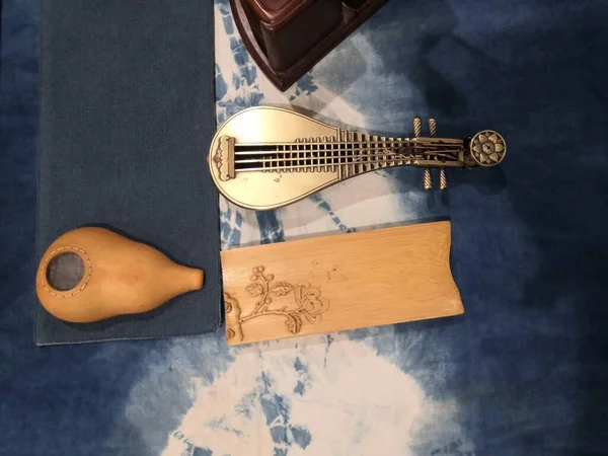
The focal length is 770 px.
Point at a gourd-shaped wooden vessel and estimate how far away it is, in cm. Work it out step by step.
Location: (106, 276)
Edge pixels: (38, 276), (202, 278)
Size in pixels = √((202 - 38)² + (278 - 276)²) = 164 px
Actual size ≈ 10.7 cm
Distance from the camera = focal length · actual size / size in pixels = 770 · 10.7 / 164 = 50.2 cm
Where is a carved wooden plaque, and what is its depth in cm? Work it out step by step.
Location: (338, 283)
Edge pixels: (225, 299), (448, 267)
Size in pixels = √((448 - 225)² + (299 - 267)²) = 225 px
Actual size ≈ 15.6 cm
Distance from the camera = focal length · actual size / size in pixels = 770 · 15.6 / 225 = 53.4 cm
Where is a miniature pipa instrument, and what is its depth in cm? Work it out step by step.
Location: (327, 155)
Edge pixels: (210, 159), (506, 149)
Size in pixels = √((506 - 210)² + (159 - 149)²) = 296 px
Actual size ≈ 20.5 cm
Distance from the camera = focal length · actual size / size in pixels = 770 · 20.5 / 296 = 53.3 cm
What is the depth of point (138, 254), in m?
0.513
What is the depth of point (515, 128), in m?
0.569
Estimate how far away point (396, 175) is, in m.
0.564
